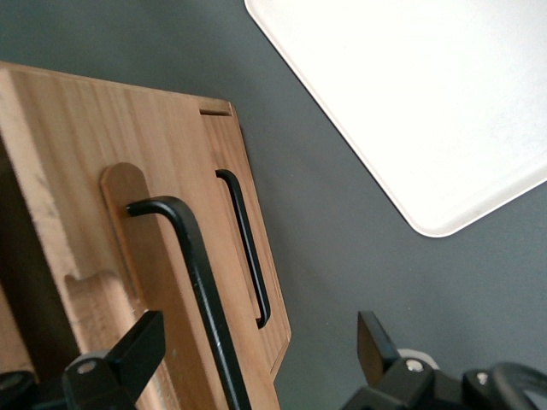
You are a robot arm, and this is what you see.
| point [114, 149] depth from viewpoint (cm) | 17.4 |
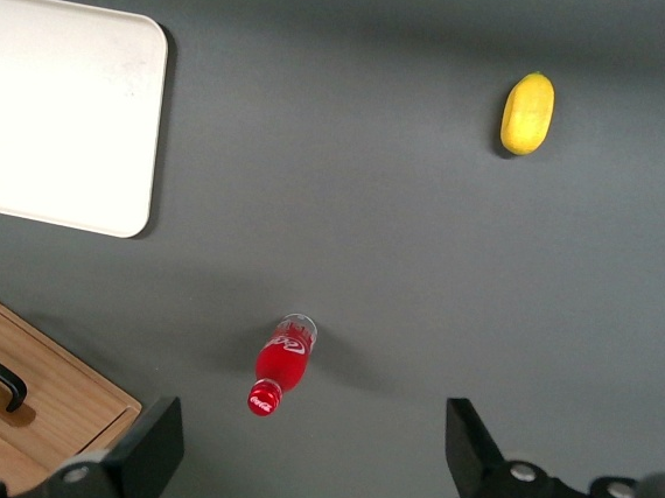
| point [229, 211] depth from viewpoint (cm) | 57.3 |
